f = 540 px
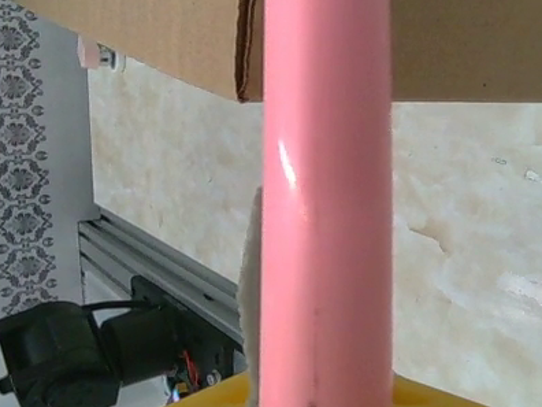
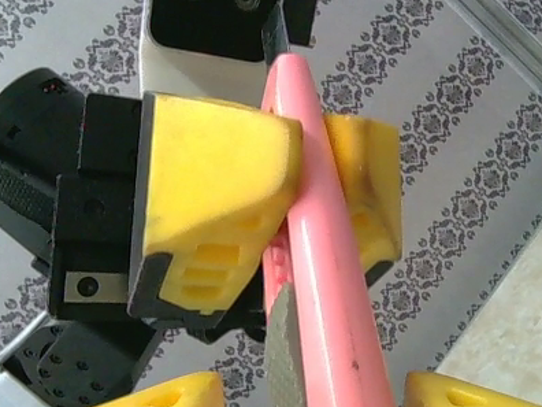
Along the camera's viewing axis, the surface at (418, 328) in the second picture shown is 81 cm out.
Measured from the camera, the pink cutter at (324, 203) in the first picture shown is 5 cm away.
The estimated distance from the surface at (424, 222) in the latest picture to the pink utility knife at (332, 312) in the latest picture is 77 cm.
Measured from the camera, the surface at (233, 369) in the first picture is 45 cm away.
